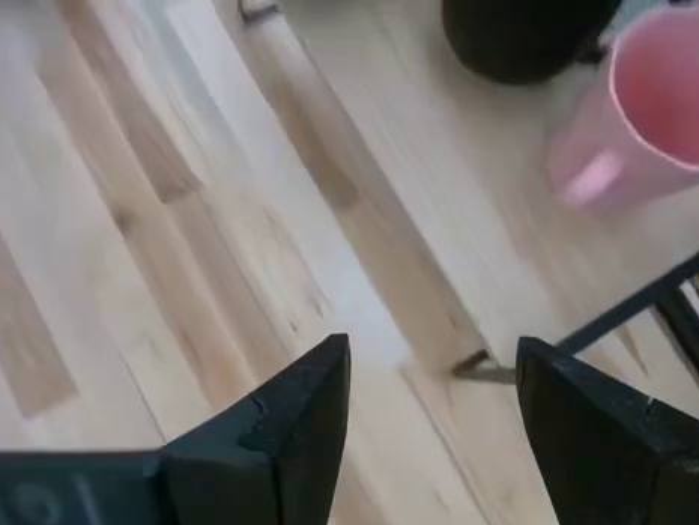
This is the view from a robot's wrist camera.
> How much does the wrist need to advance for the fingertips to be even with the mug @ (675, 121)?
0.199 meters.
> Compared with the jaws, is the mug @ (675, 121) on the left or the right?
Right, that's it.
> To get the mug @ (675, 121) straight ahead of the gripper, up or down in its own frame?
Move up.
